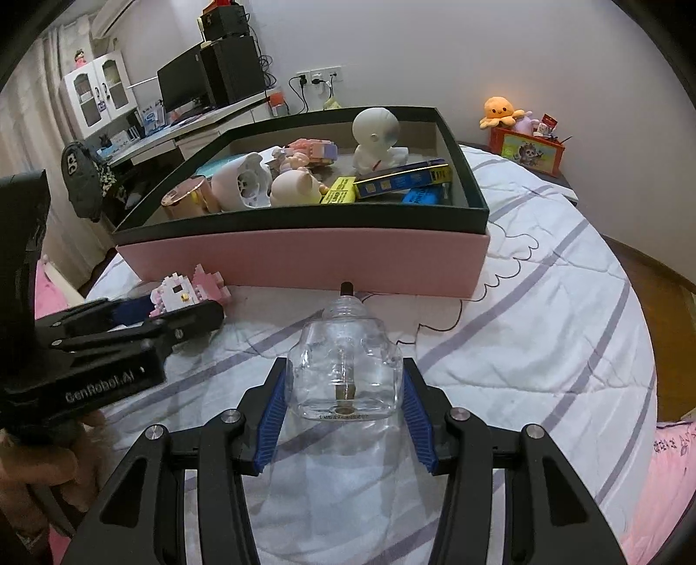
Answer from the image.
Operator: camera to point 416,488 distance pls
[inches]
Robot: About 3.5 inches from the camera.
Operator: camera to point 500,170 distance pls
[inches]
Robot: About 9.2 inches from the camera.
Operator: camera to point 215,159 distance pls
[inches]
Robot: About 11.2 inches from the camera.
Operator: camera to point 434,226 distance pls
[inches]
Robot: About 4.5 inches from the camera.
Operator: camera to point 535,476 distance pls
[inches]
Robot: About 1.7 inches from the camera.
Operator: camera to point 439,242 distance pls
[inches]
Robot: About 4.7 inches from the camera.
